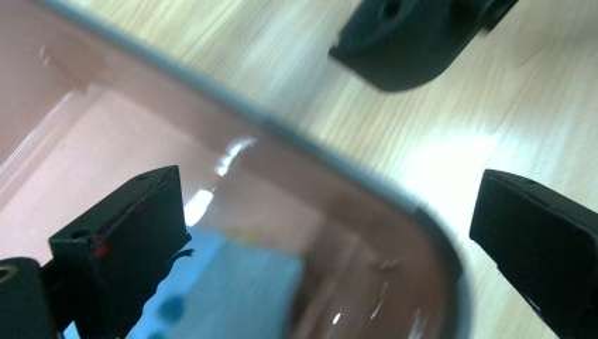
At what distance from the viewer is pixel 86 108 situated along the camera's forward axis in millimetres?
213

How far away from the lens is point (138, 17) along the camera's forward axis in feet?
0.776

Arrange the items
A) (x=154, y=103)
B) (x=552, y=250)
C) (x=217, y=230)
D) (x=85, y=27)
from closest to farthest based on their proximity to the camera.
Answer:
(x=552, y=250)
(x=85, y=27)
(x=217, y=230)
(x=154, y=103)

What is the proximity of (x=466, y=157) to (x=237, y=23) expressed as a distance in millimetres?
192

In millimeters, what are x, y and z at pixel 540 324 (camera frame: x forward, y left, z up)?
(176, -140, -89)

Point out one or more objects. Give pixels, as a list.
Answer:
- pink bin (395,205)

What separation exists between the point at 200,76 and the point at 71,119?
94mm

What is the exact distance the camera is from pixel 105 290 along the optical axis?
0.056m

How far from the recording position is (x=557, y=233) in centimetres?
6.3

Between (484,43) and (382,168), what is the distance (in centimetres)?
12.7

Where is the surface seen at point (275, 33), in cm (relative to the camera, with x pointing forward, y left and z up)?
(23.1, 1.8, 10.3)

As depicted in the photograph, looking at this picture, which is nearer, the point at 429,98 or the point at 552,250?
the point at 552,250

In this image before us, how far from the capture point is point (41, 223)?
193mm

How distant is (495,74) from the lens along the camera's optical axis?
0.719 ft

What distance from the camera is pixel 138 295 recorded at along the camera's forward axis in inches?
2.64

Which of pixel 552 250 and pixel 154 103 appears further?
pixel 154 103

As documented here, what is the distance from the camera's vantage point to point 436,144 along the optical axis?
0.206m

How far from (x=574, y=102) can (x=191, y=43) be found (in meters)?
0.279
